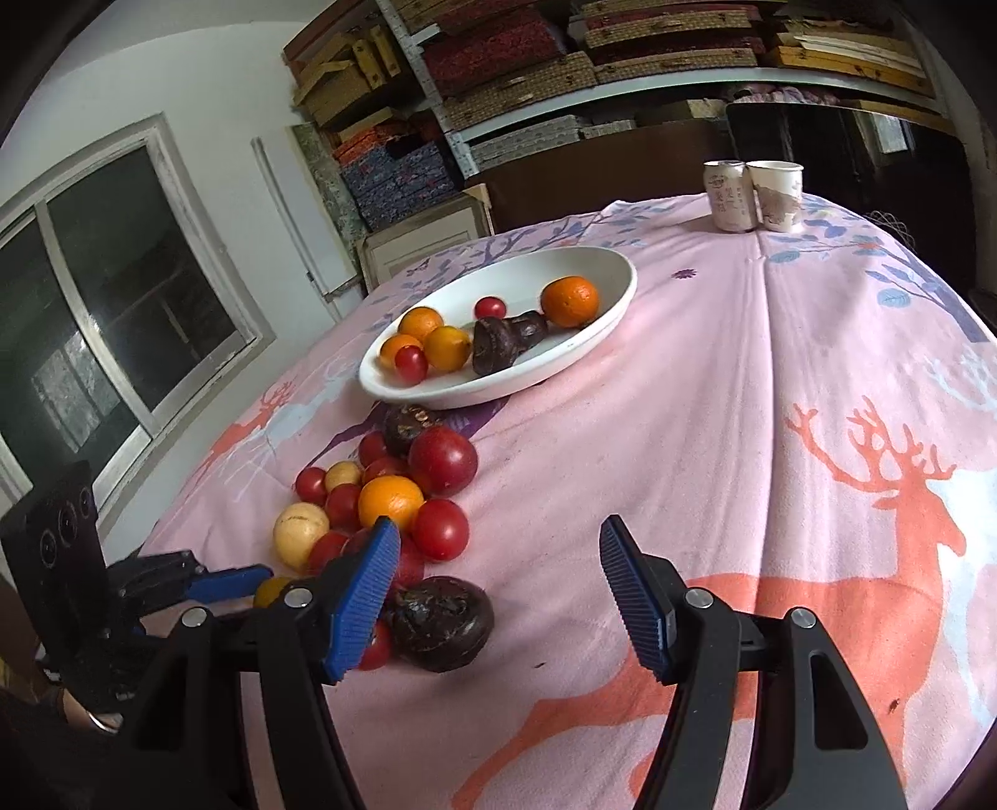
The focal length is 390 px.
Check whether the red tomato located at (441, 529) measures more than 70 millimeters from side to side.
no
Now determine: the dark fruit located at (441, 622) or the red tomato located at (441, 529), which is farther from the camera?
the red tomato
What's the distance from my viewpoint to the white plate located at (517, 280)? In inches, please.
16.0 inches
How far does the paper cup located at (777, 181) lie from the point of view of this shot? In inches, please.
11.2 inches
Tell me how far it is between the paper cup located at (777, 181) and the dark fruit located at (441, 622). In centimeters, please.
51.2 centimeters
